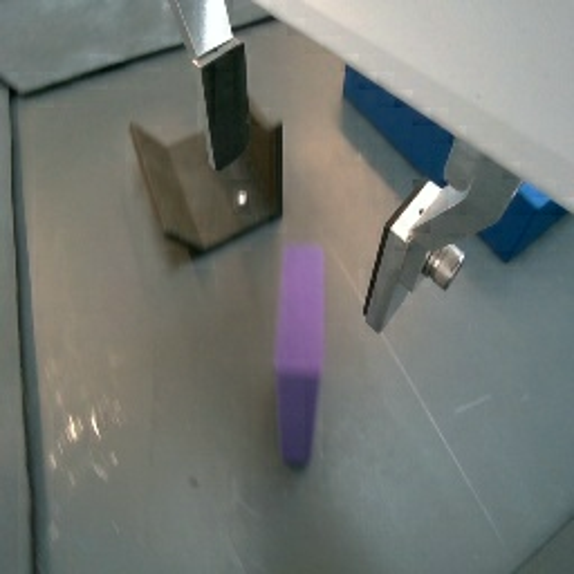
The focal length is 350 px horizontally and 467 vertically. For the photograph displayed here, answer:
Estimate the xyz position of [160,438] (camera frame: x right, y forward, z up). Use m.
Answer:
(-0.081, 0.236, -0.077)

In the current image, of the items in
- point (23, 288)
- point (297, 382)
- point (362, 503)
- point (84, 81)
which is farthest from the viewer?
point (84, 81)

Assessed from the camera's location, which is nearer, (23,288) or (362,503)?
(362,503)

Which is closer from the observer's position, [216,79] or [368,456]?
[216,79]

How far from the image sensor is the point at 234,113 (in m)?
0.168

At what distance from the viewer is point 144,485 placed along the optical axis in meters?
0.223

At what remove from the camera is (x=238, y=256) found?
30.5 cm

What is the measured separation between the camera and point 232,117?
6.65 inches

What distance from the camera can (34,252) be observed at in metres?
0.311

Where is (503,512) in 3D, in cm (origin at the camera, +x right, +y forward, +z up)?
(13.6, 21.1, -10.3)

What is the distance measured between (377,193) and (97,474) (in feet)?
0.944

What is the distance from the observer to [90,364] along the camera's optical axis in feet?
0.858

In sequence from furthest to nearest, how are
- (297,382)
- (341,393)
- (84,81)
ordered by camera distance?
(84,81) → (341,393) → (297,382)

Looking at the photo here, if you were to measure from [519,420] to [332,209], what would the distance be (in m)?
0.191

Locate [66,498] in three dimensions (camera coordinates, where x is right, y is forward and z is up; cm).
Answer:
(-13.6, 22.0, -10.1)

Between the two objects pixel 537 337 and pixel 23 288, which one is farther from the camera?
pixel 23 288

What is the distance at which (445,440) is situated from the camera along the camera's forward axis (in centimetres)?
23.1

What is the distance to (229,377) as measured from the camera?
0.836 ft

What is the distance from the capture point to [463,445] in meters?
0.230

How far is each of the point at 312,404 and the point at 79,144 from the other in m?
0.355

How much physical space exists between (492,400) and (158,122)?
38.1cm

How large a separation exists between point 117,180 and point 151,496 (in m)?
0.239

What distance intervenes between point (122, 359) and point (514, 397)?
0.285 metres
